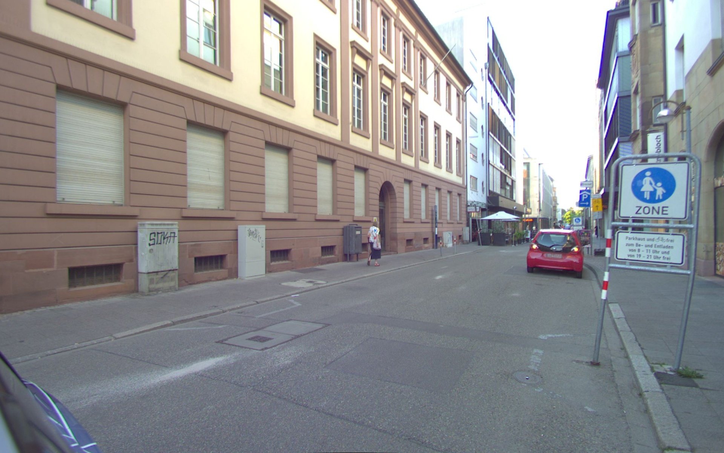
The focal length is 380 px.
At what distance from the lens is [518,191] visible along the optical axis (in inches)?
2378

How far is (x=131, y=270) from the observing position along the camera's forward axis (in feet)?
26.3

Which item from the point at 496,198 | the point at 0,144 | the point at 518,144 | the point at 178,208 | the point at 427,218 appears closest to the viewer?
the point at 0,144

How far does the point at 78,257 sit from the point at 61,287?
582 millimetres

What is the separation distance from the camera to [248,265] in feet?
34.3

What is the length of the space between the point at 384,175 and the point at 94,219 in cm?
1330

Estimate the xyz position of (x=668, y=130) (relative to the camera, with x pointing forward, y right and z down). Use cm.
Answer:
(1384, 1148, -339)

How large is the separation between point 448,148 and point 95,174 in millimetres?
25247

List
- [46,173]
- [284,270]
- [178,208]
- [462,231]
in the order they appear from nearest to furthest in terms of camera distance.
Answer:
1. [46,173]
2. [178,208]
3. [284,270]
4. [462,231]

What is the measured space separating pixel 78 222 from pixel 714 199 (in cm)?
954

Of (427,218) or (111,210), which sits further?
(427,218)

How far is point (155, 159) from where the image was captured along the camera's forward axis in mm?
8566

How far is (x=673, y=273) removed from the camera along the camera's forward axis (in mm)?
10651

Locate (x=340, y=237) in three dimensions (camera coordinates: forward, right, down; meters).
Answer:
(15.14, -0.64, 0.47)

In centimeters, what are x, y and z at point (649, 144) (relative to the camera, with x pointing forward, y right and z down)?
(1440, 1122, -299)

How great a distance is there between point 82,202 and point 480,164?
35827 millimetres

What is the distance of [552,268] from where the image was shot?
1197 cm

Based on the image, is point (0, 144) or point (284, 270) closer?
point (0, 144)

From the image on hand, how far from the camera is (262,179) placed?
11.5 m

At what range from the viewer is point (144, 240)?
799cm

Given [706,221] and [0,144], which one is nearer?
[706,221]

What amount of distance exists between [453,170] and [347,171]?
16.1 meters

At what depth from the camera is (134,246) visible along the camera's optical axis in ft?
26.6
